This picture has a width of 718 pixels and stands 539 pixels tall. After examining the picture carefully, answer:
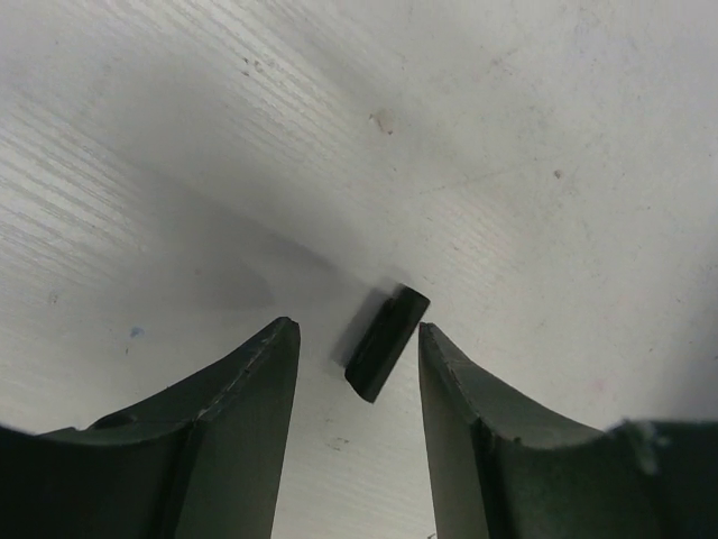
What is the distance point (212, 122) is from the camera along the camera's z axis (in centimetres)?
13.6

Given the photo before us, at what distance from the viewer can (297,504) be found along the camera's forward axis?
197 mm

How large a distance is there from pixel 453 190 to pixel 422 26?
2.06 inches

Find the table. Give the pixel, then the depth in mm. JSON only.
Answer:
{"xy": [595, 135], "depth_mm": 177}

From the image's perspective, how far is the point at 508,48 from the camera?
15.5 cm

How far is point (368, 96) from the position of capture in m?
0.147

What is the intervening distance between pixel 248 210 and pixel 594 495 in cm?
12.8

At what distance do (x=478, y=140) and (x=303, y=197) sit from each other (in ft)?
0.204

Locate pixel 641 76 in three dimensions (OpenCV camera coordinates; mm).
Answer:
(104, -71, 174)

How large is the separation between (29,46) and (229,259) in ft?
0.237

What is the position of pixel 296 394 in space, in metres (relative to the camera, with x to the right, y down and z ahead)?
(-0.023, 0.046, 0.177)

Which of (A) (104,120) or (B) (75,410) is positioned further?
(B) (75,410)

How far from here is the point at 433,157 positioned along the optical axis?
160mm

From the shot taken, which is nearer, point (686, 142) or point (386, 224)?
point (386, 224)

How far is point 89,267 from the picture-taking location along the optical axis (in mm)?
140

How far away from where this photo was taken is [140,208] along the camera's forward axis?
0.454 ft

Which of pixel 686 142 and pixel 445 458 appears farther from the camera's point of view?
pixel 686 142

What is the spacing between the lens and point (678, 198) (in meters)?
0.201
